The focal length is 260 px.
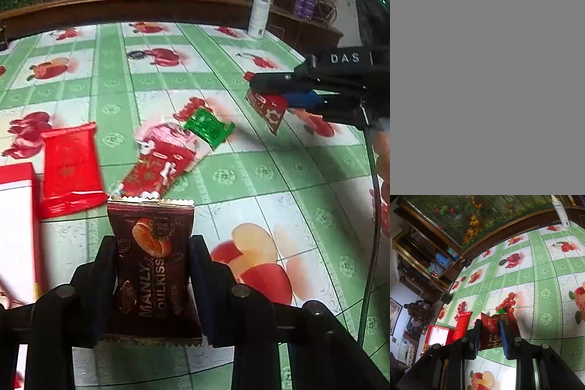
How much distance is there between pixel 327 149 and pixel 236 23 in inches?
48.41

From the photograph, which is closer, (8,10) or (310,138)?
(310,138)

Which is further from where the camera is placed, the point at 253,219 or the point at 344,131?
the point at 344,131

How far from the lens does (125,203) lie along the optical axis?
125mm

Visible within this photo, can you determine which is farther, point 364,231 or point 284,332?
point 364,231

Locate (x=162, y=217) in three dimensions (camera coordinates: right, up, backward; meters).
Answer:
(-0.016, -0.011, -0.127)

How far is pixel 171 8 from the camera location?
3.369 feet

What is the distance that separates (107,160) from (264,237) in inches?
6.57

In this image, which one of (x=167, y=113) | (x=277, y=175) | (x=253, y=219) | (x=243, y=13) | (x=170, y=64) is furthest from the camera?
(x=243, y=13)

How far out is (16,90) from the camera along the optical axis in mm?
302

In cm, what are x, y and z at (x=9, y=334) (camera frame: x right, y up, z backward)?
(-5.7, -4.8, -5.8)

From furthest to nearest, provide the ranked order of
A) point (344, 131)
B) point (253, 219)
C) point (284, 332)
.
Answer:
point (344, 131) > point (253, 219) > point (284, 332)

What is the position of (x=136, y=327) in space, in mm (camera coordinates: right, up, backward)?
(-23, -58, -97)

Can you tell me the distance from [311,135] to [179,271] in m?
0.301

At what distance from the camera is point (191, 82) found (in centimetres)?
36.5

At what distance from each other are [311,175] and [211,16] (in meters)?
1.236

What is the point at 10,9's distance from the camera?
0.735 m

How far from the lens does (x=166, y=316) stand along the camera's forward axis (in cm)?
10.3

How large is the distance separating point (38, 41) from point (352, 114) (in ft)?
2.050

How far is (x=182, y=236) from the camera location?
0.410 feet

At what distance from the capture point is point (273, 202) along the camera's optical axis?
24.6 cm

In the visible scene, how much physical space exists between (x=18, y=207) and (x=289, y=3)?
1.709 m

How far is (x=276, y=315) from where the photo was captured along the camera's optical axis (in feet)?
0.255
